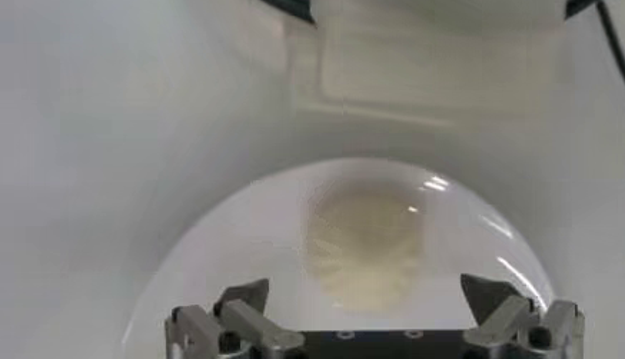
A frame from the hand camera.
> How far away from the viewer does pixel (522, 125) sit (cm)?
Roughly 35.6 centimeters.
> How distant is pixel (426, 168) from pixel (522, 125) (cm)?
8.6 centimeters or so.
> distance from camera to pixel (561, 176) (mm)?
It's roughly 359 millimeters from the lens.
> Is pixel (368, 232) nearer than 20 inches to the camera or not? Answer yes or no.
Yes
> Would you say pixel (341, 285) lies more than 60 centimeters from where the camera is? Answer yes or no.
No
